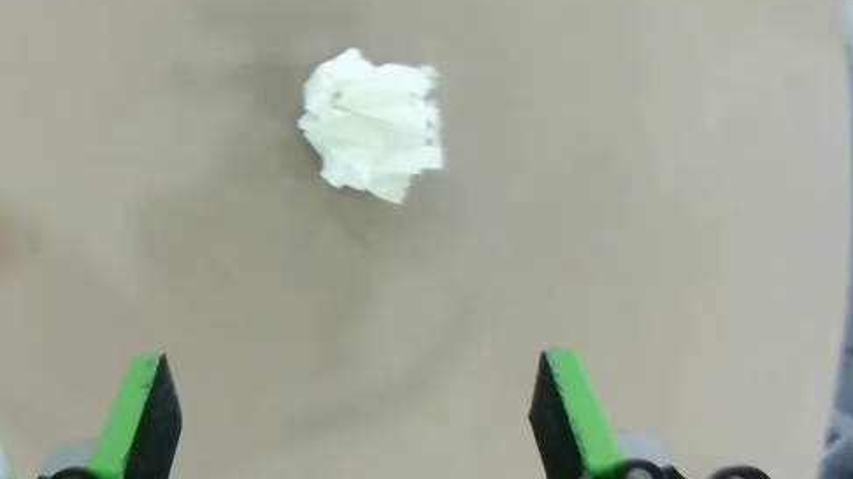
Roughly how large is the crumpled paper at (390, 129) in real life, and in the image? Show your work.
Physical size ≈ 6.7 cm
Endpoints: (303, 108), (441, 142)
Apparent size = √((441 − 303)² + (142 − 108)²) = 142 px
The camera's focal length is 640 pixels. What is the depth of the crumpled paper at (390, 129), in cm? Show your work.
Depth = focal length × physical size / apparent size = 640 × 6.7 / 142 = 30.2 cm
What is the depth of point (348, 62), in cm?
28.2
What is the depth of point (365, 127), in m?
0.29
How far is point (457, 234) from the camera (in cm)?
33.1
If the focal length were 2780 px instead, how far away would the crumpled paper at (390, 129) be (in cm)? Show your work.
Depth = focal length × physical size / apparent size = 2780 × 6.7 / 142 = 131.2 cm
